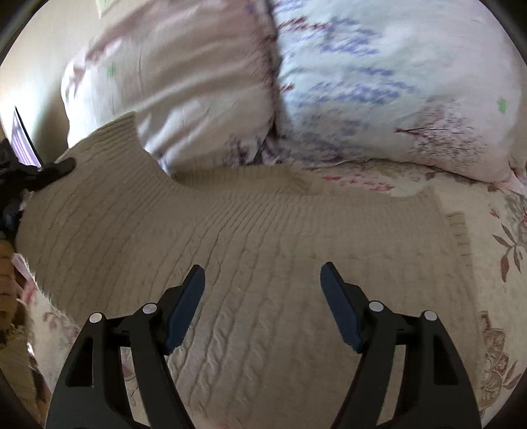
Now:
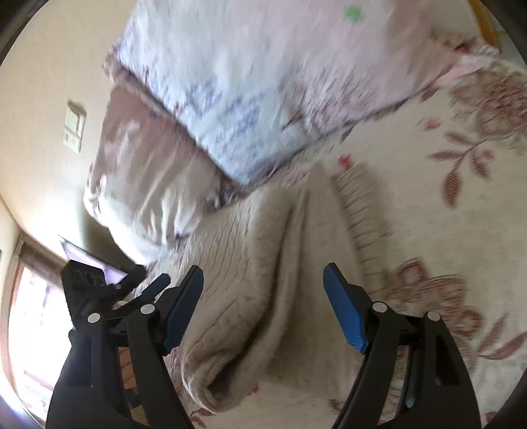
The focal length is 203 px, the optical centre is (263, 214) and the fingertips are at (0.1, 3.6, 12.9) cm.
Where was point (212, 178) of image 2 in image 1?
[264, 124]
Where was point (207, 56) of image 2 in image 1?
[391, 14]
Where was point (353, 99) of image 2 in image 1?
[462, 155]
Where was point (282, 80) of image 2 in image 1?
[435, 96]
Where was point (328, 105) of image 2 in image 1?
[444, 144]
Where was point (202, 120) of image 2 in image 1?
[322, 53]
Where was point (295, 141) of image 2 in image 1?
[397, 150]
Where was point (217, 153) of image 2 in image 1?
[301, 100]
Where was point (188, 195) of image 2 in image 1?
[220, 125]
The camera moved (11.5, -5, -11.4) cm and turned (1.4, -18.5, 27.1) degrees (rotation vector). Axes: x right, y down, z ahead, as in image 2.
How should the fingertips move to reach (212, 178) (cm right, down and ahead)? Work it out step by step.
Match in image 1: (264, 124)
Lens distortion: small
Without the rotation = (264, 124) rotated by (-1.4, 18.5, -27.1) degrees = (287, 122)
Disparity in x = 287 - 212 = 75 px
Pixels from centre = 287 - 263 = 24 px
Depth = (focal length * move right - pixels from centre * move ahead) / disparity = (203 * 11.5 - 24 * (-11.4)) / 75 = (2334.5 - (-273.6)) / 75 = 2608.1 / 75 = 34.8 cm
Right of the camera ~ -8.9 cm
Down from the camera ~ -6.3 cm
Offset = (right, down, depth) - fingertips = (-8.9, -6.3, 34.8) - (0.1, 3.6, 12.9) = (-9.0, -9.9, 21.9) cm
Between the fingers? no
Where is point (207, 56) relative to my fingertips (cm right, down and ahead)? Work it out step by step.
Match in image 1: (391, 14)
Lens distortion: too large to triangulate
Depth by eye ~ 18.2 cm
Right of the camera ~ -6.8 cm
Down from the camera ~ -19.0 cm
Offset = (right, down, depth) - fingertips = (-6.8, -19.0, 18.2) - (0.1, 3.6, 12.9) = (-6.9, -22.6, 5.3) cm
Between the fingers? no
